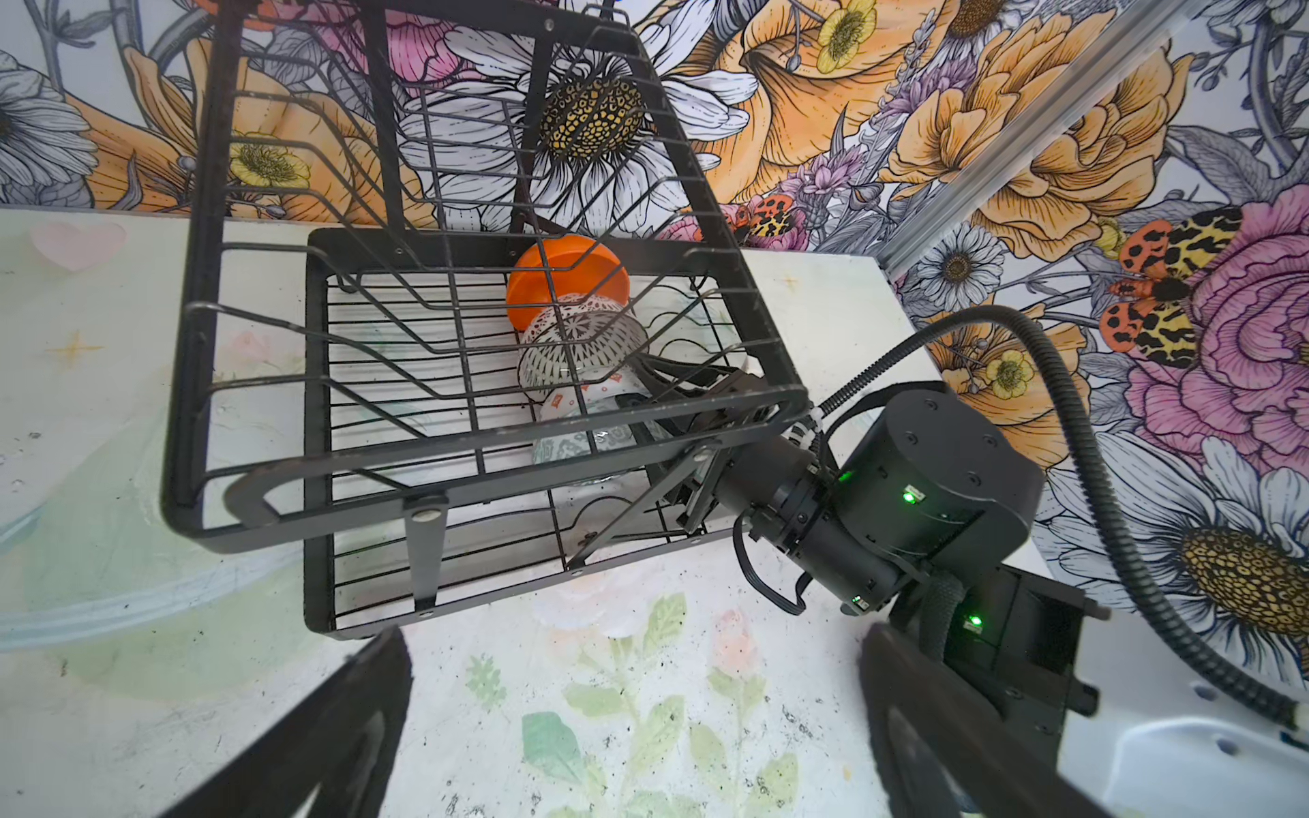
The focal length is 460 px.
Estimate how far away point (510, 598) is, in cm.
35.0
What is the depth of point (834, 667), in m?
0.411
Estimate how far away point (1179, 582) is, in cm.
51.7
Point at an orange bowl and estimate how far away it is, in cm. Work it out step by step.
Position in the image: (583, 262)
Endpoints: (506, 292), (619, 263)
Apparent size = sqrt((619 - 506)^2 + (292 - 263)^2) = 117 px
Actual size ≈ 9.8 cm
Distance = focal length * actual size / apparent size = 460 * 9.8 / 117 = 38.5 cm
